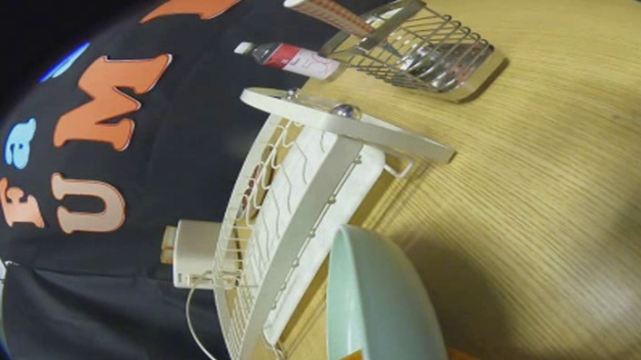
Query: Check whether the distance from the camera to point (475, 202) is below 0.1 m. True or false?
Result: false
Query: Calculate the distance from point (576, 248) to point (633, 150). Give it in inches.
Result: Looks like 2.5 in.
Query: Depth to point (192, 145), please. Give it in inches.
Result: 29.4 in from the camera.
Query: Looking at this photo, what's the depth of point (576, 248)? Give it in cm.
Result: Around 9.1 cm.
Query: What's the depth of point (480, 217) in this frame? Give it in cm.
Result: Maybe 14.7 cm.
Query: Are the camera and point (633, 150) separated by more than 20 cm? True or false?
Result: false
